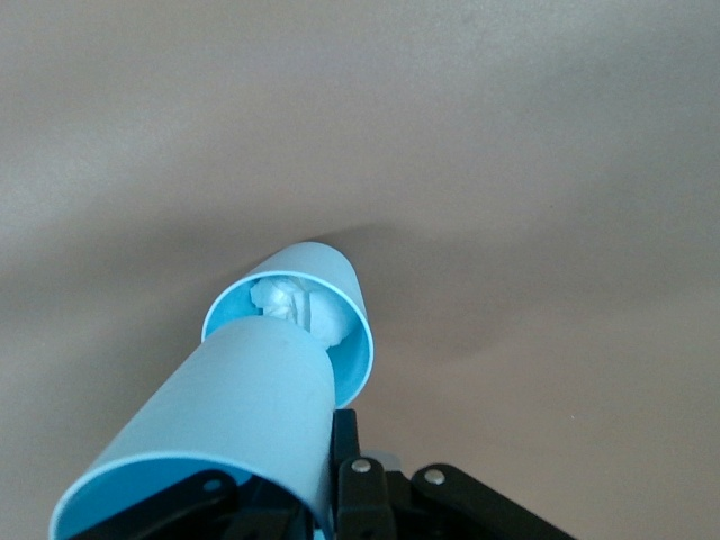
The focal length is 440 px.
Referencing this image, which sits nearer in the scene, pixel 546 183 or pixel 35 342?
pixel 546 183

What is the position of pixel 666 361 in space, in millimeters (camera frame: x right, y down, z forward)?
(194, 57, 275)

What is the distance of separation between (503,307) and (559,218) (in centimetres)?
6.2

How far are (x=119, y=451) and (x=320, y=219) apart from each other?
0.166 metres

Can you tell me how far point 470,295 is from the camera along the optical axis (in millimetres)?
265

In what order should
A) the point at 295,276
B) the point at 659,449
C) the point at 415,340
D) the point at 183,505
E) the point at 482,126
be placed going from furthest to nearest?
1. the point at 659,449
2. the point at 415,340
3. the point at 482,126
4. the point at 295,276
5. the point at 183,505

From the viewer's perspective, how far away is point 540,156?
0.774 ft

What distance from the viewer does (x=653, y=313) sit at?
0.868 feet

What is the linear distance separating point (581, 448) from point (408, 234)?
0.197 meters

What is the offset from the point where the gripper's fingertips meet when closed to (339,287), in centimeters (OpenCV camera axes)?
(0.0, -5.3, 2.7)

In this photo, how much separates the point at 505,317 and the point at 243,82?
0.664 feet

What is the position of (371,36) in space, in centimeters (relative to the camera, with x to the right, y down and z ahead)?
(0.5, -11.9, 21.8)

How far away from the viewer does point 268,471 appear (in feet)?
0.347

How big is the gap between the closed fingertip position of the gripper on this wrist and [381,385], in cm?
12.8

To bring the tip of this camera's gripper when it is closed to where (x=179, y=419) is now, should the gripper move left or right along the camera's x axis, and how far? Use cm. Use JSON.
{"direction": "left", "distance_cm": 3.8}

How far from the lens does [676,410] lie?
0.941ft

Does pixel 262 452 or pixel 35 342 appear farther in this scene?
pixel 35 342

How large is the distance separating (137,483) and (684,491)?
0.359 m

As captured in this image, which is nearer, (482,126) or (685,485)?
(482,126)

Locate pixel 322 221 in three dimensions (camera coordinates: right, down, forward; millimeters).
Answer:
(-23, -29, 252)

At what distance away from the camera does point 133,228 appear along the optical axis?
0.257 metres

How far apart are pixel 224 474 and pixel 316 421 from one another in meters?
0.033

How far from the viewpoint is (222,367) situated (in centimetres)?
13.7

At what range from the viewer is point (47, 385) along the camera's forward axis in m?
0.296

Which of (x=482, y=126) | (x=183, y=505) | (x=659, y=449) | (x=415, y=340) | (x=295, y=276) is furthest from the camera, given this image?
(x=659, y=449)

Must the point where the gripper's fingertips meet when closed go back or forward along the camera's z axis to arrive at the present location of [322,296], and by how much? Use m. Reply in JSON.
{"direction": "forward", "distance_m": 0.053}

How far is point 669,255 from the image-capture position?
25.2 centimetres
